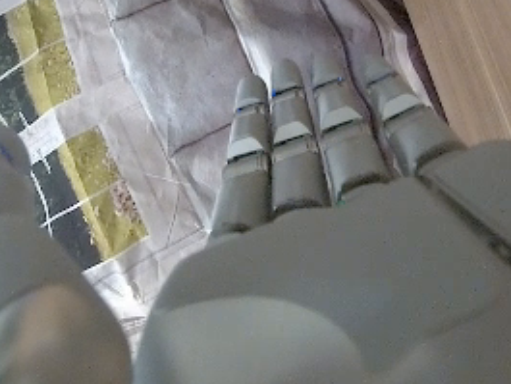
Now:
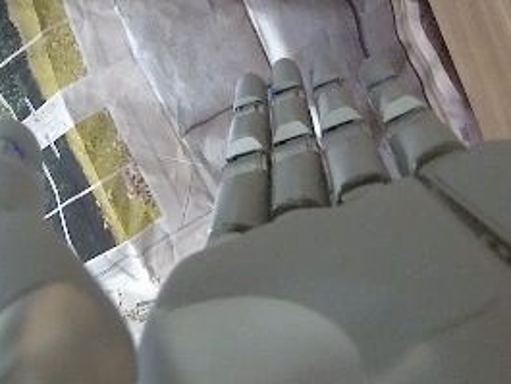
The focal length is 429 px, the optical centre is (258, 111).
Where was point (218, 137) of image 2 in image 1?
[207, 157]
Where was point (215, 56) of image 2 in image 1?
[205, 79]
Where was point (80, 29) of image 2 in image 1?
[75, 48]
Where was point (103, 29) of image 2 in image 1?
[97, 49]
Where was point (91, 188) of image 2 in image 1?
[79, 203]
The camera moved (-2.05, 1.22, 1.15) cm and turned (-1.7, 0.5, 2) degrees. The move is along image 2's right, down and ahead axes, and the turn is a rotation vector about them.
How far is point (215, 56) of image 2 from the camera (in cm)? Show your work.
In image 1: (205, 79)
Lens distortion: small
With the camera's turn undone = (205, 79) rotated by (1.7, -0.5, -2) degrees = (200, 68)
Disparity in x = 200 - 215 = -15 px
Pixels from centre = 200 - 258 = -58 px
Depth = (focal length * move right - pixels from centre * move ahead) / disparity = (429 * (-2.05) - (-58) * 1.15) / (-15) = (-879.45 - (-66.7)) / (-15) = -812.75 / (-15) = 54.2 cm
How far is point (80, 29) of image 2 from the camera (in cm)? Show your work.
In image 1: (75, 48)
Lens distortion: small, but non-square pixels can throw off triangulation
Depth ~ 53.8 cm
